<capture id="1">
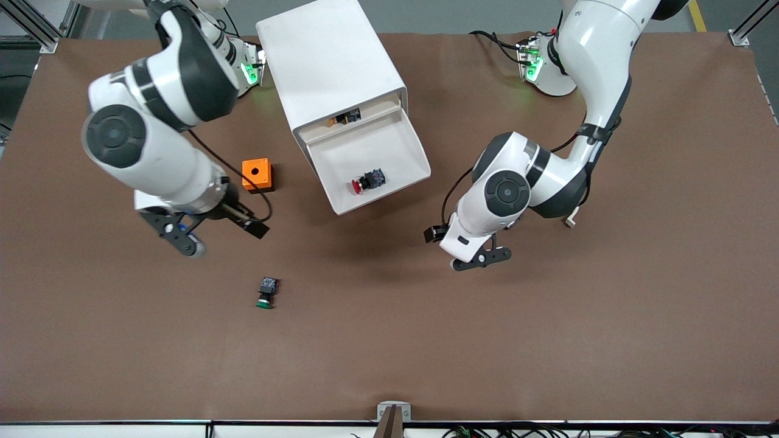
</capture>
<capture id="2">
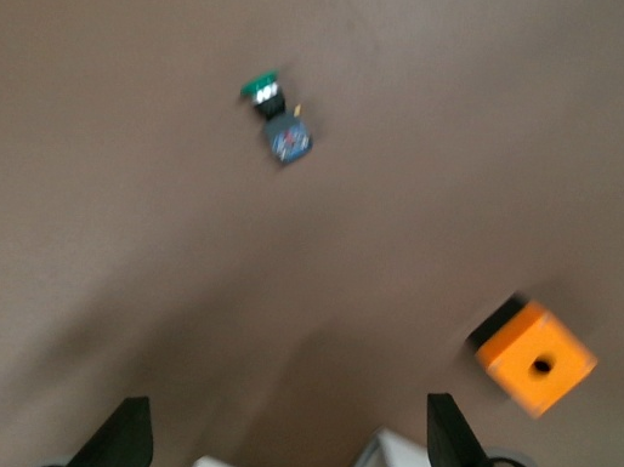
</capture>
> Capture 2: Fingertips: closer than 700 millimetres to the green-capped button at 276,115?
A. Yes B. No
A. Yes
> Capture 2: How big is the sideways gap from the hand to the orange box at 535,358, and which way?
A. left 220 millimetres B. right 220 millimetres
B. right 220 millimetres
